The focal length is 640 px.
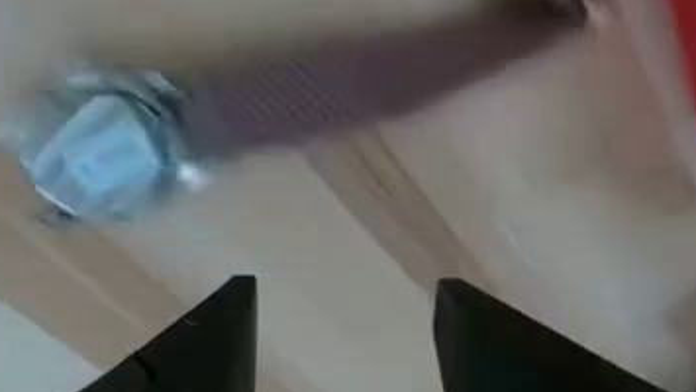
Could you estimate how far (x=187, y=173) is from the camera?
5.94 inches

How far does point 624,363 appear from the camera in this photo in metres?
0.235

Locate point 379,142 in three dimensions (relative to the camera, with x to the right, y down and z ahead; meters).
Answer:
(0.008, -0.014, 0.171)

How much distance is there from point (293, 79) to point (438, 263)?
7.5 cm

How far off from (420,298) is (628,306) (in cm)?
7.4

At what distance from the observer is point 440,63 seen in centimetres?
15.7

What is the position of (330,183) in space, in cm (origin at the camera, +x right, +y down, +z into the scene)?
(-0.5, -0.3, 17.4)

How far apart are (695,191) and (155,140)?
0.525ft

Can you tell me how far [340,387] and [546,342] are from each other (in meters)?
0.139

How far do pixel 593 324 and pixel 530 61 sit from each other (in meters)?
0.100

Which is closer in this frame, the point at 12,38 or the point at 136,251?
the point at 12,38

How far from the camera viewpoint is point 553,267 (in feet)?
0.675

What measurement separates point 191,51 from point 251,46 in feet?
0.047

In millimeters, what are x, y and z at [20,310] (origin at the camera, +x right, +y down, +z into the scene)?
(-92, 32, 172)

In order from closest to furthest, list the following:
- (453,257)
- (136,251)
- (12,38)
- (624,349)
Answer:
(12,38) → (136,251) → (453,257) → (624,349)

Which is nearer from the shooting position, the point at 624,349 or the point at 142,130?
the point at 142,130

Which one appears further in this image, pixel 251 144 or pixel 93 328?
pixel 93 328

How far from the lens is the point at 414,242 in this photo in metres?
0.190

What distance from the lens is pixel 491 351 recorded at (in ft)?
0.276

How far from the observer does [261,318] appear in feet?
0.628

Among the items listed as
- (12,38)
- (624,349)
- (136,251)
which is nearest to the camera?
(12,38)

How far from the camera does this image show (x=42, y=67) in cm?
14.2

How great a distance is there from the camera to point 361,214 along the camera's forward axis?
0.594 feet
